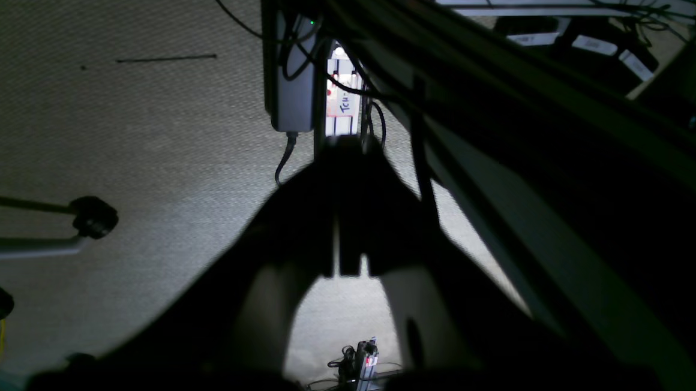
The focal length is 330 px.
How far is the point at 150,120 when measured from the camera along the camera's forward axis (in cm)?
49.5

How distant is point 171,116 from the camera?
1.633ft

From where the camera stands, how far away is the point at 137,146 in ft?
1.686

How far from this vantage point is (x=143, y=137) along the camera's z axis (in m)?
0.508

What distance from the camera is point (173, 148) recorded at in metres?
0.529
